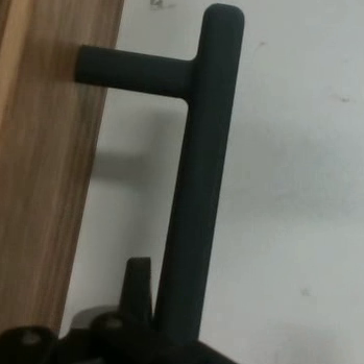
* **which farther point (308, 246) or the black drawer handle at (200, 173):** Point (308, 246)
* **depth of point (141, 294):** 15.2 cm
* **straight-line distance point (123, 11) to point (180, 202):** 13.3 cm
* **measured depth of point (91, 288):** 27.7 cm
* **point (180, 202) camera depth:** 21.2 cm
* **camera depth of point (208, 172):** 21.3 cm
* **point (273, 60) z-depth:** 29.7 cm
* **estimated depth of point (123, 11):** 30.6 cm
